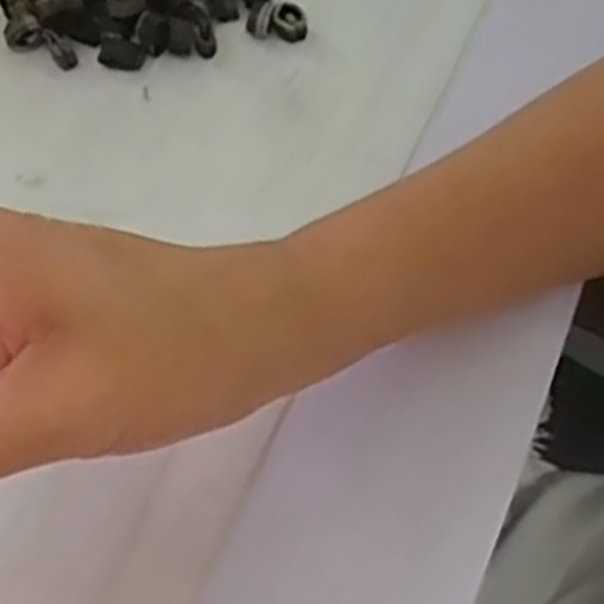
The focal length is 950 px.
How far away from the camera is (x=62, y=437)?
225mm

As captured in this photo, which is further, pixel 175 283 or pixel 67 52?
pixel 67 52

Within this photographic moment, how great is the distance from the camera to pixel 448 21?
43.6cm

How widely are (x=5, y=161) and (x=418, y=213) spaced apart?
7.39 inches

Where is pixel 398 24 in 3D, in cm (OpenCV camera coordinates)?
(4.3, -12.5, 42.8)

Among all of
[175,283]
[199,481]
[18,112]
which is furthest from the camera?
[18,112]

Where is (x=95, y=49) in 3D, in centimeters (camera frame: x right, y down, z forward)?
(-9.0, -11.0, 40.3)

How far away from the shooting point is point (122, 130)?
0.384 meters

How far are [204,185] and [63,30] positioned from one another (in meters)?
0.098

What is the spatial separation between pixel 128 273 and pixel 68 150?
16.5cm

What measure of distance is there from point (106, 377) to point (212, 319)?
0.100ft

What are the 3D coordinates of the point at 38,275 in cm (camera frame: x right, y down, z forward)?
(-6.4, -0.6, 22.5)

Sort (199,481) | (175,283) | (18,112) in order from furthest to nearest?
(18,112)
(199,481)
(175,283)

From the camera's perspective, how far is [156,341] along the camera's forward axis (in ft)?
0.747

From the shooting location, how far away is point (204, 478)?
0.299 m

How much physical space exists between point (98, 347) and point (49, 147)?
0.593 ft

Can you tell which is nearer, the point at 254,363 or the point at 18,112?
the point at 254,363

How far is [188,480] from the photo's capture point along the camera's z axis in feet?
0.985

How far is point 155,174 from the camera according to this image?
0.377 m

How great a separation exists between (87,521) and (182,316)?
0.351 ft

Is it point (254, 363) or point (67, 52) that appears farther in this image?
point (67, 52)

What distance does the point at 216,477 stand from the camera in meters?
0.298

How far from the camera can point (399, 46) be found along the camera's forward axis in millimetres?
425
